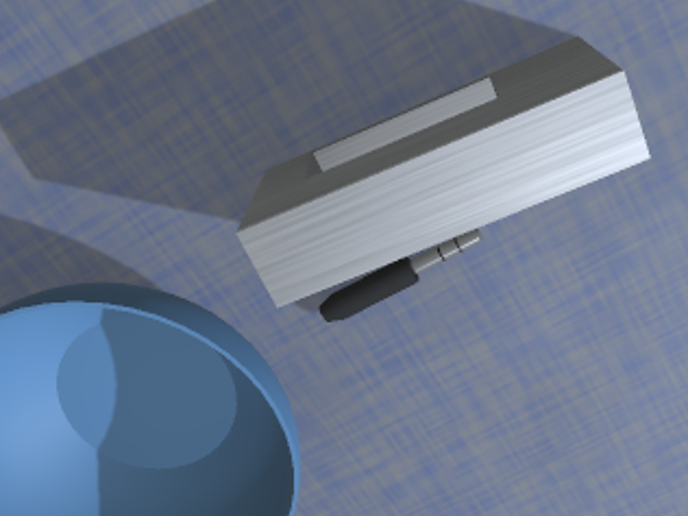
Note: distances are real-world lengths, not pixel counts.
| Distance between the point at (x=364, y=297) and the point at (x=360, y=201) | 8 cm |
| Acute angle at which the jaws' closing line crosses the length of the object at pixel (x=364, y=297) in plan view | 30° |
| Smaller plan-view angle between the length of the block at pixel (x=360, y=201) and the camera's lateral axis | 25° |
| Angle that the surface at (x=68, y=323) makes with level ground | 40° |
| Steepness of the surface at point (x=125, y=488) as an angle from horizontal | 40° |
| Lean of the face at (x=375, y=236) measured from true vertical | 90° |
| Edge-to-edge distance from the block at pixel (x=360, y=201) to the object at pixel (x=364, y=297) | 2 cm |
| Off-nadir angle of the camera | 22° |
